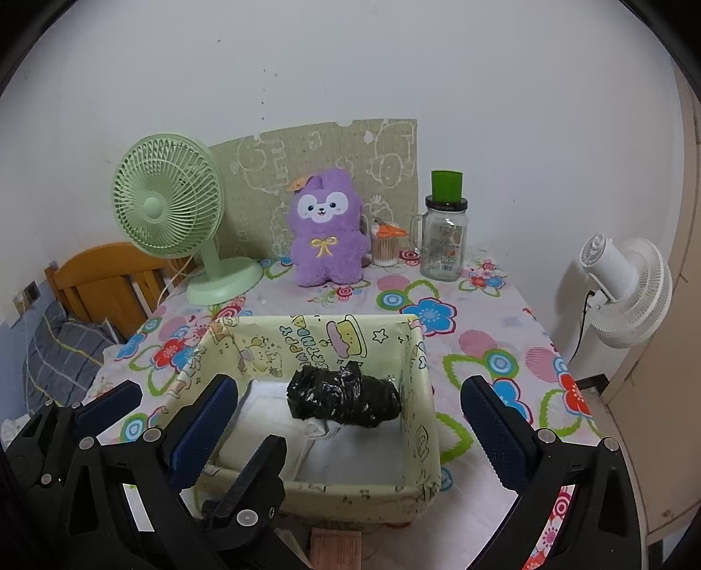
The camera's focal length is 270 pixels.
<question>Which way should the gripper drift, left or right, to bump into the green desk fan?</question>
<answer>left</answer>
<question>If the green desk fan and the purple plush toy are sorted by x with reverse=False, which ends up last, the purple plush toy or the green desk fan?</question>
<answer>the purple plush toy</answer>
